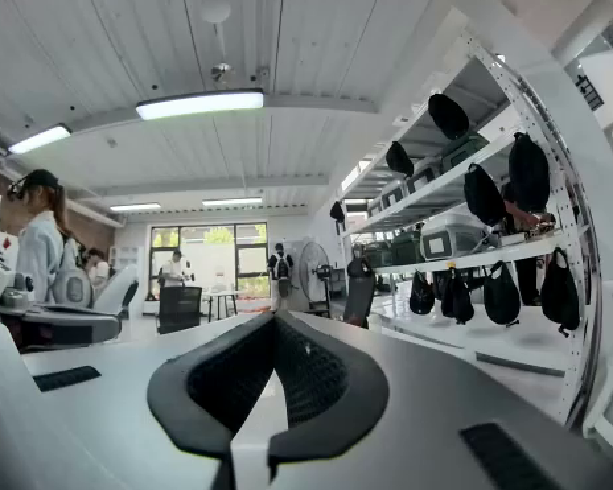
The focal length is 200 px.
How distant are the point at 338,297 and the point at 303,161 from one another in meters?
3.537

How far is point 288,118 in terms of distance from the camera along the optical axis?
7.150 feet

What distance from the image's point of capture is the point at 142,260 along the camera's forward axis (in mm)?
4006

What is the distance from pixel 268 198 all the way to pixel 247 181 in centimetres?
125.3

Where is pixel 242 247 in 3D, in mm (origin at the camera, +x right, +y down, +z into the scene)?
(-1542, 86, 4685)

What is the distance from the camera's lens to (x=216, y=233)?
4.528 meters

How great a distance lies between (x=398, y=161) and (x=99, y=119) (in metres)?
3.038

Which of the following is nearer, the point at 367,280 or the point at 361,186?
the point at 367,280

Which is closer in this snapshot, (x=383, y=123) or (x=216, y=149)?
(x=383, y=123)

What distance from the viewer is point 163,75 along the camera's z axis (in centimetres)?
117.2

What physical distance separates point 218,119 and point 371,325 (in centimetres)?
256.8

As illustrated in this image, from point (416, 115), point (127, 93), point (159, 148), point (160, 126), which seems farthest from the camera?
point (159, 148)

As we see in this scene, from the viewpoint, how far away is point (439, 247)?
1.098m

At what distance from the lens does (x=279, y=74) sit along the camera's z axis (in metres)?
1.523

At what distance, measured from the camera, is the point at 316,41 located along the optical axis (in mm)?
1221

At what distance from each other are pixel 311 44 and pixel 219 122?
4.615 ft

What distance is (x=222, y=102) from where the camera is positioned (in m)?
1.354

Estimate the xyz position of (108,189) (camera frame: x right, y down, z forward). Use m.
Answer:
(-4.003, -1.014, 2.778)

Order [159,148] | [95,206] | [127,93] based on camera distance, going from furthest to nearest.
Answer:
[95,206], [159,148], [127,93]

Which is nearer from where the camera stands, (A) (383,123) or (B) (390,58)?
(B) (390,58)

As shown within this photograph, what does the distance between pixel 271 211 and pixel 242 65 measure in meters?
3.844

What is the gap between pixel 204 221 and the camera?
14.711 feet

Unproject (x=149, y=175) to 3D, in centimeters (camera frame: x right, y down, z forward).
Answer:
(-280.4, -120.6, 276.8)
